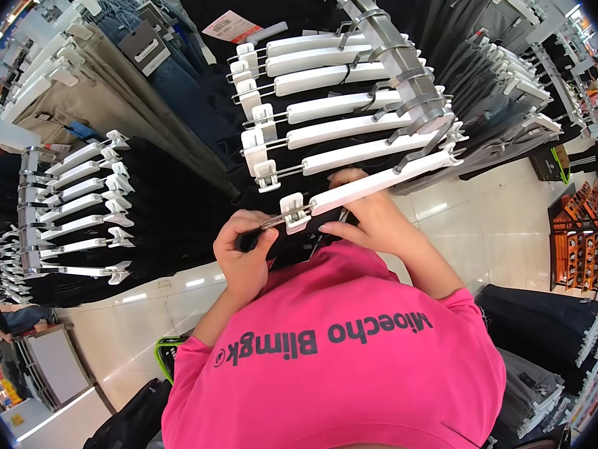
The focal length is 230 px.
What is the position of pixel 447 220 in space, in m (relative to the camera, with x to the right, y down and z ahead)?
(1.086, -0.027, 1.428)

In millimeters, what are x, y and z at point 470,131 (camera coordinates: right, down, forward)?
(501, -267, 490)

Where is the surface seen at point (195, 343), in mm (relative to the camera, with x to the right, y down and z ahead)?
(-162, 188, 301)

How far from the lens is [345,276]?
1.128ft

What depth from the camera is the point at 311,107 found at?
0.23m

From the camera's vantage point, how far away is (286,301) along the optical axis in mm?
256

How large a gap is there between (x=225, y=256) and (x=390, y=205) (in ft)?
0.69

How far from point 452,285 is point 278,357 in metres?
0.29

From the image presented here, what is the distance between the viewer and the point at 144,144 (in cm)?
31.6

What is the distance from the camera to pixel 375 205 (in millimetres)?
265

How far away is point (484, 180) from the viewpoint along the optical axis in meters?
1.36

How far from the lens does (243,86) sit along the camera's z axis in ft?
0.75

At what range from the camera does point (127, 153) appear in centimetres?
28.8

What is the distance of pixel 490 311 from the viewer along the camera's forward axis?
47.68 inches
